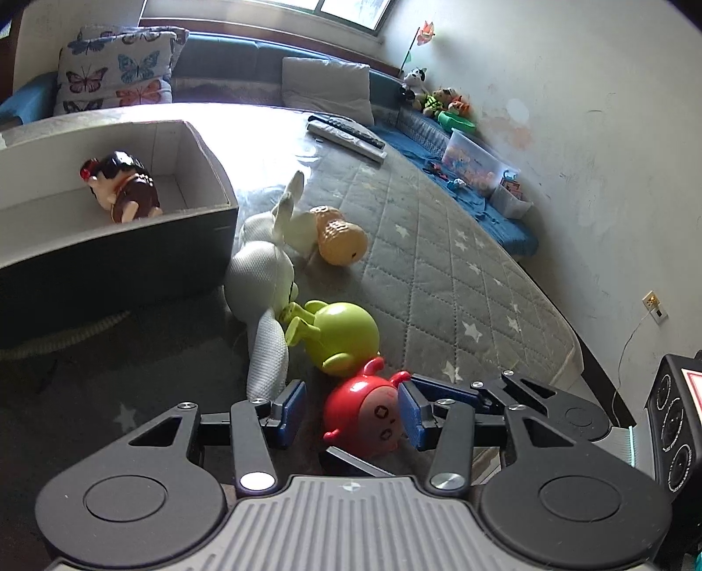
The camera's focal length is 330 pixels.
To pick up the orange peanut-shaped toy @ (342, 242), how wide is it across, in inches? Approximately 1.6 inches.
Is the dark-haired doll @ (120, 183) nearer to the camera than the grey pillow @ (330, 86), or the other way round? That's the dark-haired doll.
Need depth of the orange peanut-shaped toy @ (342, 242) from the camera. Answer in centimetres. The orange peanut-shaped toy @ (342, 242) sits about 27.6 centimetres away.
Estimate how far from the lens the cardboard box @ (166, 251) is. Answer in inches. Estimated at 6.9 inches.
